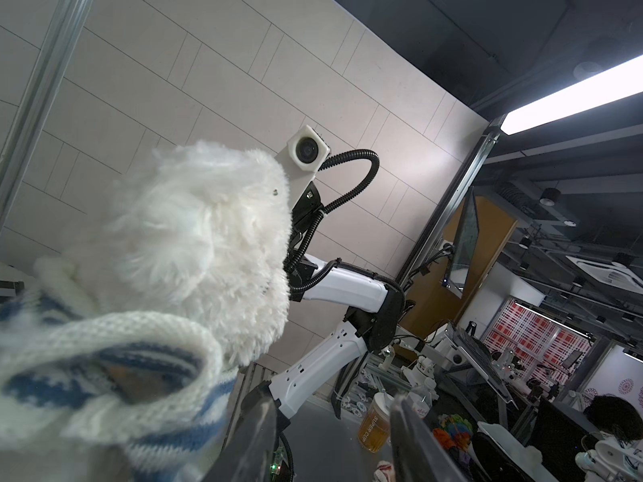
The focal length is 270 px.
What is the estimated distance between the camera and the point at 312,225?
36.5cm

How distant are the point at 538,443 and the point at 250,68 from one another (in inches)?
78.93

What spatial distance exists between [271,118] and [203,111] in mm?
172

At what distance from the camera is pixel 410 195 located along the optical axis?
2.662 feet

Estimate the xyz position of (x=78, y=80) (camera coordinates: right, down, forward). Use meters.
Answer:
(-0.586, -0.364, 0.698)

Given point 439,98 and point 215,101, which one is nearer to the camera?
point 215,101

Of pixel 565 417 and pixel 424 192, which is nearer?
pixel 424 192

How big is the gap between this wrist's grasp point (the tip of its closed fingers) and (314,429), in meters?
0.729

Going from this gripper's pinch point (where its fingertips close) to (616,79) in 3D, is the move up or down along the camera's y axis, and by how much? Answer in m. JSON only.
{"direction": "up", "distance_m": 0.299}

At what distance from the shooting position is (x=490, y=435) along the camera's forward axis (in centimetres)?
111.9

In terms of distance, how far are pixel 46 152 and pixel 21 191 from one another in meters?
0.114

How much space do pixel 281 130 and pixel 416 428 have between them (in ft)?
2.538

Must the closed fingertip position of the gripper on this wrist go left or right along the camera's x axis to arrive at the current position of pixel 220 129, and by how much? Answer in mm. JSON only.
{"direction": "left", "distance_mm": 270}

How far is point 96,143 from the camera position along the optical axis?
0.718m

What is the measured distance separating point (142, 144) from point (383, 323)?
73.1cm

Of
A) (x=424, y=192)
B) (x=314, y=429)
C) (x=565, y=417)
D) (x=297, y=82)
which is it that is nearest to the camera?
(x=314, y=429)

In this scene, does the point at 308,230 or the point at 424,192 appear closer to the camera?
the point at 308,230

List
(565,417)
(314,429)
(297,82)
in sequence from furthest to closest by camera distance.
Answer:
(565,417) → (297,82) → (314,429)

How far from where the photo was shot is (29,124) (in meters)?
0.679

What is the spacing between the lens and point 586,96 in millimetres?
481

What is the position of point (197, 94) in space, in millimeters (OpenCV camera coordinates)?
(-319, -350, 728)

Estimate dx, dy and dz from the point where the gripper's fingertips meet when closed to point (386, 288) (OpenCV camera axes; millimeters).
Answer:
(114, 25, 385)

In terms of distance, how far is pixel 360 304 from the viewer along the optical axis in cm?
45.8

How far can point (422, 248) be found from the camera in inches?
30.99

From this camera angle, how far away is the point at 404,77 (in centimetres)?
76.7

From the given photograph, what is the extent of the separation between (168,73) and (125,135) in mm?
183

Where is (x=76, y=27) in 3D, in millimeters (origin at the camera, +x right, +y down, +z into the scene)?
(-569, -465, 678)
